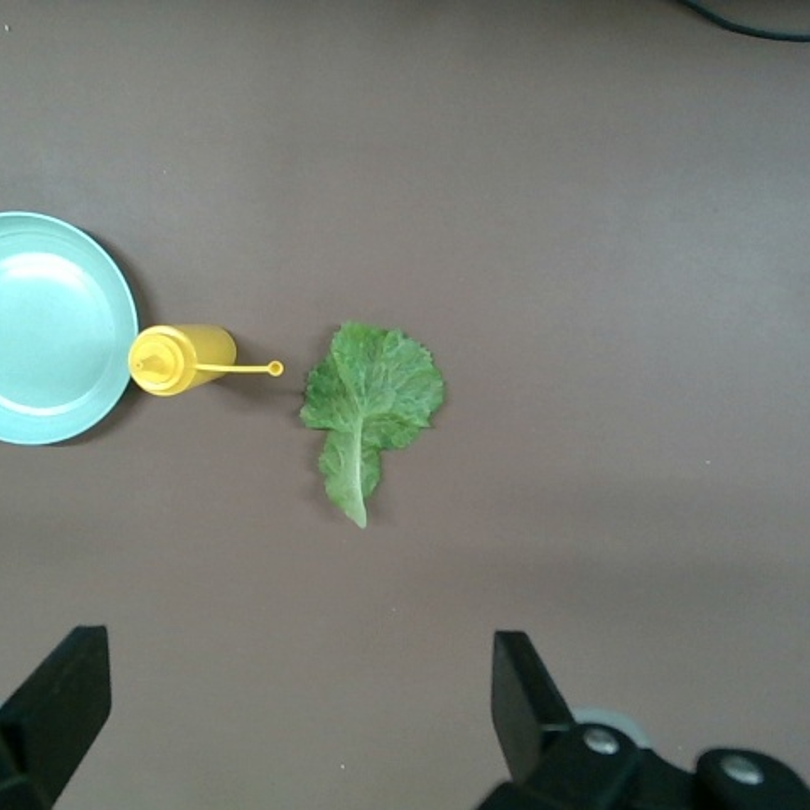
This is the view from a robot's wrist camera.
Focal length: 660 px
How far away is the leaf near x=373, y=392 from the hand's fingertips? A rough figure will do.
41 centimetres.
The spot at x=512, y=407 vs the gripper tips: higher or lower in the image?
Higher.
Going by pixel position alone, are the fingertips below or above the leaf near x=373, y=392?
Below.
